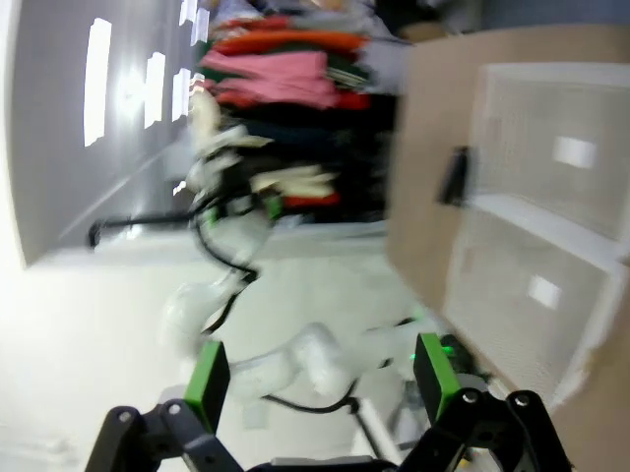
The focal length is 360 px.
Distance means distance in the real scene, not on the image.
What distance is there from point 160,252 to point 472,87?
1815 millimetres

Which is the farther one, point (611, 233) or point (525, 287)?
point (525, 287)

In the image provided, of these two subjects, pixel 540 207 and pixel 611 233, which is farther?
pixel 540 207

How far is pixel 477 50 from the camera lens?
1.785 ft

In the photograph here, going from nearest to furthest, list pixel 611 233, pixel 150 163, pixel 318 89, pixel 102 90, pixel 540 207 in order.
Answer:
pixel 611 233
pixel 540 207
pixel 318 89
pixel 102 90
pixel 150 163

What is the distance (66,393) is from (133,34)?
3.621m

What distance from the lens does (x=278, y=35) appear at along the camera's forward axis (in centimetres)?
155.1

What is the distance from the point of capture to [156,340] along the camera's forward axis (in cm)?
188.5

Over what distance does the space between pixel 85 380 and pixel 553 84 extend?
265.5 cm

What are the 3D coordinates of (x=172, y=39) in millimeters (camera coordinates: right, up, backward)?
(-2352, 3268, -4758)

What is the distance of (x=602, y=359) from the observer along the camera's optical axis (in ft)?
1.110

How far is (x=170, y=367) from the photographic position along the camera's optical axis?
1.955 meters

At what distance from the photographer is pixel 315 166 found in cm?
194.0

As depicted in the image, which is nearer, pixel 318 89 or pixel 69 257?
pixel 318 89

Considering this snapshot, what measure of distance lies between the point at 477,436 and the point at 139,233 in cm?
252.7

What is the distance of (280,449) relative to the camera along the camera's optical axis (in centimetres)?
232.8

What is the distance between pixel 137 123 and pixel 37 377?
10.010ft

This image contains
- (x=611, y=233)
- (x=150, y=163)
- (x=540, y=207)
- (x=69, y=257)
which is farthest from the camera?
(x=150, y=163)

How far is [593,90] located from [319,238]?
1.835 metres

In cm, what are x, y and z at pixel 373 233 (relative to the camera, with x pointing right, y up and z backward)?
(34.9, 6.1, -227.2)

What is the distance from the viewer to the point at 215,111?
1.704 meters

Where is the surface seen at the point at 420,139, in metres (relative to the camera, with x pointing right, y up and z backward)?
(0.236, 0.241, -0.782)

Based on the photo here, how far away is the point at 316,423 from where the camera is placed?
230.4cm
